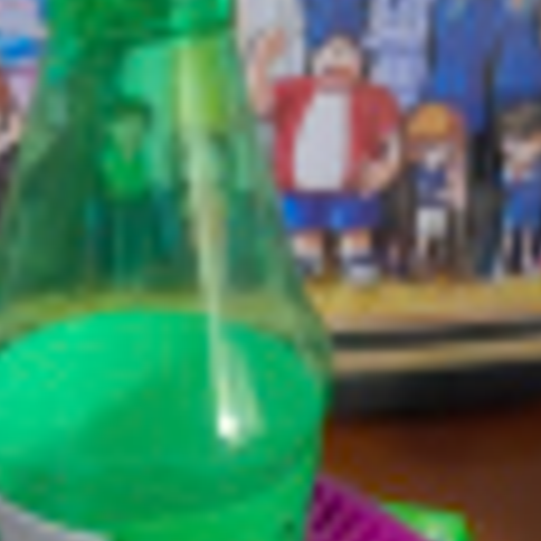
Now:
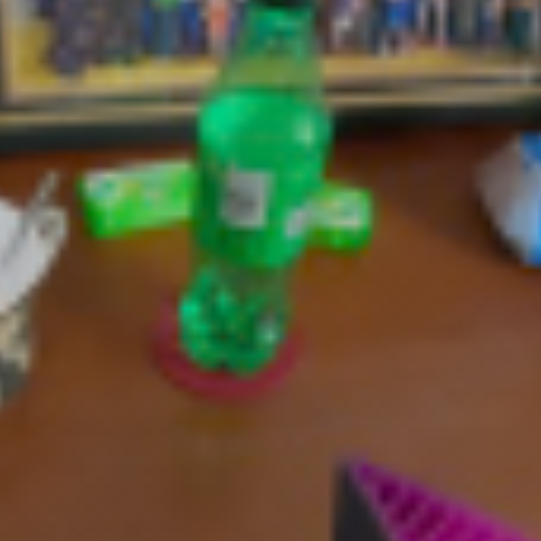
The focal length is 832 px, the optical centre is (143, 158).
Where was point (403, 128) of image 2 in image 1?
[534, 397]
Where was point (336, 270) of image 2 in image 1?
out of view
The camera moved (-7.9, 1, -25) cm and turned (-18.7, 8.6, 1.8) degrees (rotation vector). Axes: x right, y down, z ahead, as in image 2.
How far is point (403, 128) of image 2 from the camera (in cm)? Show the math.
Match in image 1: (534, 397)
Lens distortion: too large to triangulate
Depth by eye ≈ 66.3 cm
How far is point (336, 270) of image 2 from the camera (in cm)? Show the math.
Match in image 1: out of view, so can't triangulate
Depth by eye ≈ 54.0 cm
